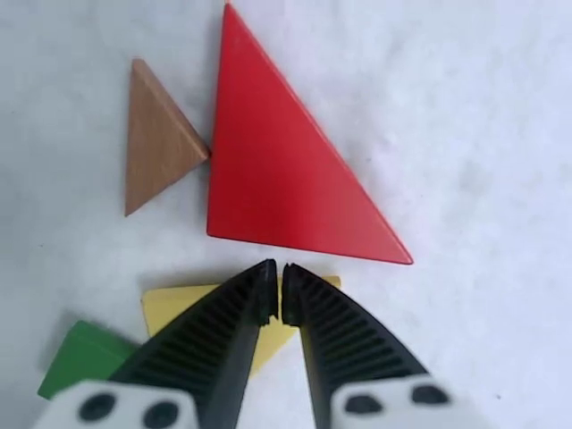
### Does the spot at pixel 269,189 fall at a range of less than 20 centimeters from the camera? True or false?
True

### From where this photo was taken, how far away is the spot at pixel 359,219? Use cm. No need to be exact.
Close to 12 centimeters.

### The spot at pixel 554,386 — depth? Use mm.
About 147 millimeters.

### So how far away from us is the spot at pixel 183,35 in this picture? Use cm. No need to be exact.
About 11 centimeters from the camera.

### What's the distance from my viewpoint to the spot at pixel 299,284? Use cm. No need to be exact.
11 centimeters.

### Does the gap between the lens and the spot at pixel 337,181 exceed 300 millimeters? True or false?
False

